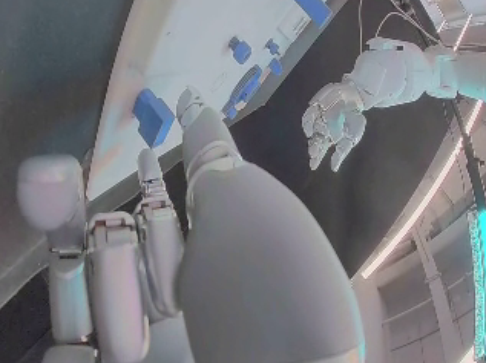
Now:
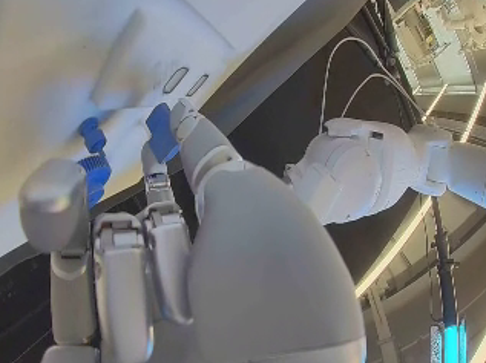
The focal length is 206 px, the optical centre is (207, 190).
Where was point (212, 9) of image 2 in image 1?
out of view
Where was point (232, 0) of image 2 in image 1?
out of view
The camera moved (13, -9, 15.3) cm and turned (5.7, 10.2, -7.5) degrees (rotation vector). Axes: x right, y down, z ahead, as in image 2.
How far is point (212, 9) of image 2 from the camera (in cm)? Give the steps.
Same point in image 1: out of view, so can't triangulate
Estimated depth ≈ 10.3 cm
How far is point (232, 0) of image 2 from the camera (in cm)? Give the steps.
Same point in image 1: out of view, so can't triangulate
Estimated depth ≈ 10.6 cm
